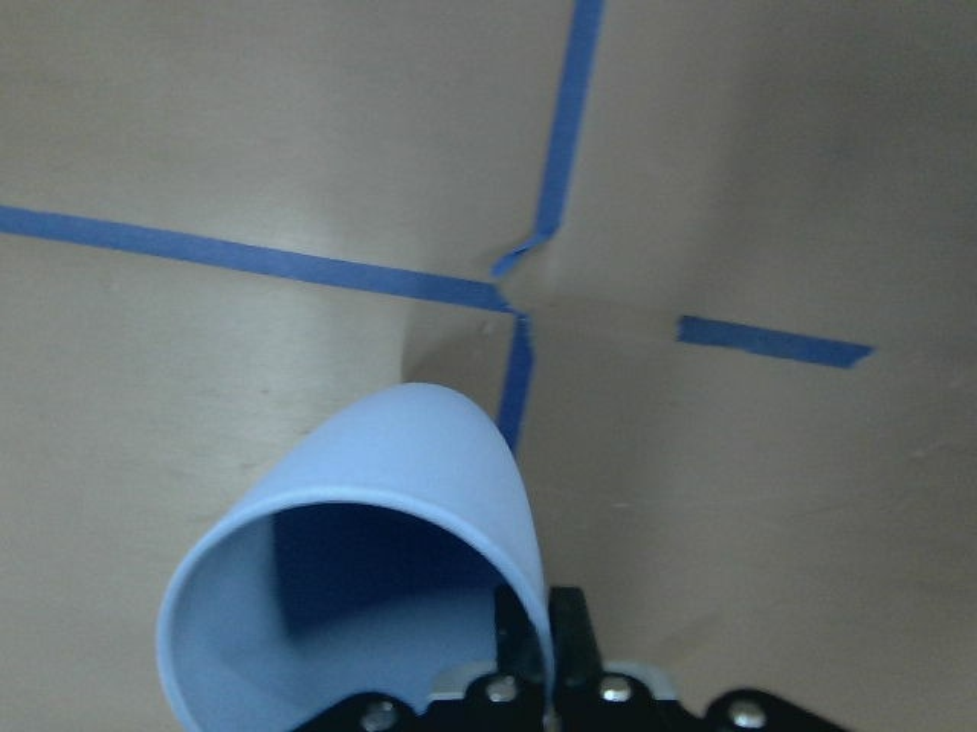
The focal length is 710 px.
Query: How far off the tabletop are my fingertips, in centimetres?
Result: approximately 12.1 cm
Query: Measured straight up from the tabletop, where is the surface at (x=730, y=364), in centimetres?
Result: approximately 0.0 cm
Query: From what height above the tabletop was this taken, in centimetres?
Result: approximately 26.3 cm
